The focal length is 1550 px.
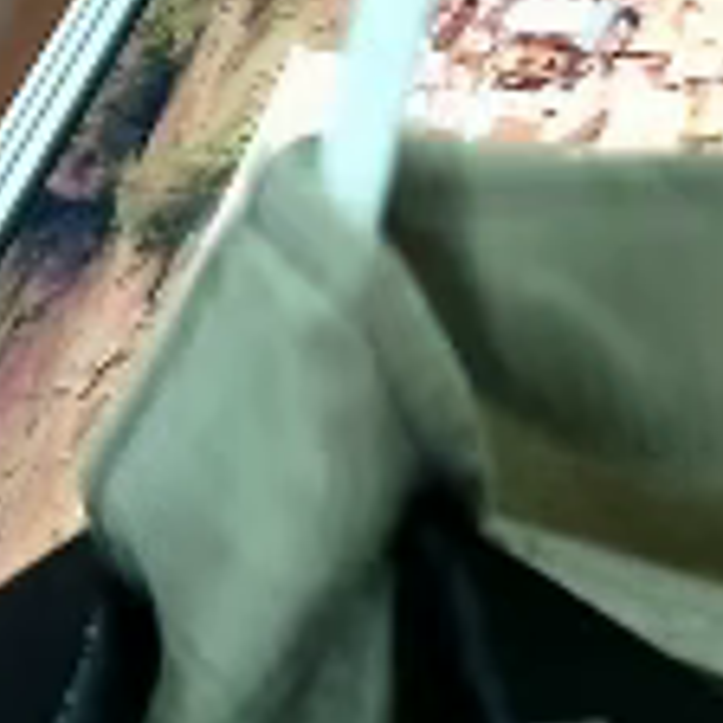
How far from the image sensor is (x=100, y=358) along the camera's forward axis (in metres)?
0.93

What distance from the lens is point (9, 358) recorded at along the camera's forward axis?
949mm

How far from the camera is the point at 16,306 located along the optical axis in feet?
3.23

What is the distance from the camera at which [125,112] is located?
1.04 metres

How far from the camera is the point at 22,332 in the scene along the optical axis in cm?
95.7

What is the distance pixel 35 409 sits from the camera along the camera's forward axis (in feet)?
3.05

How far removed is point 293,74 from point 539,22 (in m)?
0.17

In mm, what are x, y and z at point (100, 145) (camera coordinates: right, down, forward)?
(-176, -146, 1030)

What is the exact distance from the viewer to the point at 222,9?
1.04m

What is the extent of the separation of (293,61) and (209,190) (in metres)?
0.10

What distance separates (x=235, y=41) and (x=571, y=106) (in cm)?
27.8

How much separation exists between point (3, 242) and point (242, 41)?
0.21 meters

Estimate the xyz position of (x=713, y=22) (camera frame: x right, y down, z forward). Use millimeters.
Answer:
(183, -177, 816)

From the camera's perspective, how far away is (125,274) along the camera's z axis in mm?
952

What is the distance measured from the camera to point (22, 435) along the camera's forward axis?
3.026ft

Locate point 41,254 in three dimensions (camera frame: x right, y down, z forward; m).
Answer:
(-0.209, -0.069, 0.999)
